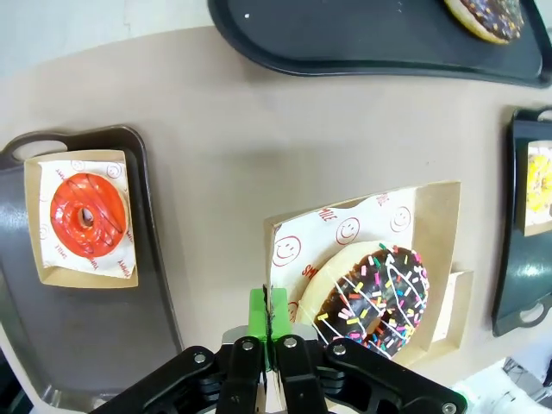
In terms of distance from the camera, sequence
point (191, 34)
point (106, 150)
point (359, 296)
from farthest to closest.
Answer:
1. point (191, 34)
2. point (106, 150)
3. point (359, 296)

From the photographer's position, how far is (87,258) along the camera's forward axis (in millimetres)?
293

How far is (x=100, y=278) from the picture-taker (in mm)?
308

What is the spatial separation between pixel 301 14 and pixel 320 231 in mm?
272

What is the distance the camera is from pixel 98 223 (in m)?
0.281

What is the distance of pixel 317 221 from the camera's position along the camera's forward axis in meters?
0.167

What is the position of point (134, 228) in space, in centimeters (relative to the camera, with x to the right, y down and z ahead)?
(-15.4, 2.0, 31.6)

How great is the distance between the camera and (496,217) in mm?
395

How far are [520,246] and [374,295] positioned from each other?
1.410 ft

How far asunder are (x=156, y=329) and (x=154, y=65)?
0.312m

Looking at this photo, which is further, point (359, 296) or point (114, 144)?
point (114, 144)

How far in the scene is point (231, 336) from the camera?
0.369 ft

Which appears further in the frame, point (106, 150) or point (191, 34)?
point (191, 34)

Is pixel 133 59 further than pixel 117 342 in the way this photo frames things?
No

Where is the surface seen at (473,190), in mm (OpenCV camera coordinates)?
(280, -29, 379)

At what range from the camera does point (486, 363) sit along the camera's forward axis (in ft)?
1.517

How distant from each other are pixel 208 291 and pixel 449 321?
0.369 m

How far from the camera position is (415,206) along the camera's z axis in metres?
0.197

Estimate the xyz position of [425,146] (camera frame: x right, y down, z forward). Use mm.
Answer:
(189, -82, 357)

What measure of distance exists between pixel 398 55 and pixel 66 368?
0.625 meters

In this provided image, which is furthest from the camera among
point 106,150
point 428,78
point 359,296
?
point 428,78

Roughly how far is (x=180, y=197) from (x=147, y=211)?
4.0 centimetres

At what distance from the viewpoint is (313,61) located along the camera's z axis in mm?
318
